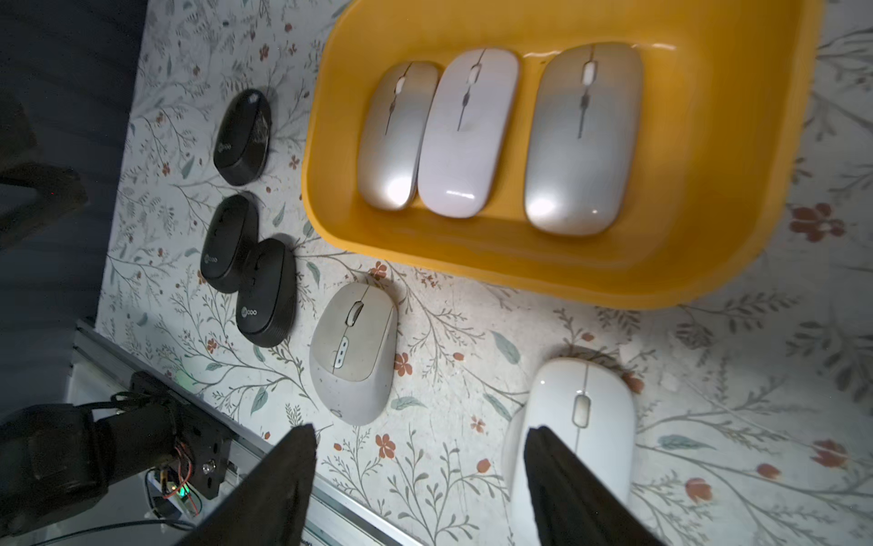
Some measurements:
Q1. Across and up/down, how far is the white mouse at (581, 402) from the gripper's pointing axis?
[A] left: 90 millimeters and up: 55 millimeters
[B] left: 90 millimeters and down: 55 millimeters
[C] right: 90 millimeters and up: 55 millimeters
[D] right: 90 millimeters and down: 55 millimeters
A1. D

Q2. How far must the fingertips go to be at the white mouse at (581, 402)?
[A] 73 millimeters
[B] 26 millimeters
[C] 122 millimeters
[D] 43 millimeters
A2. C

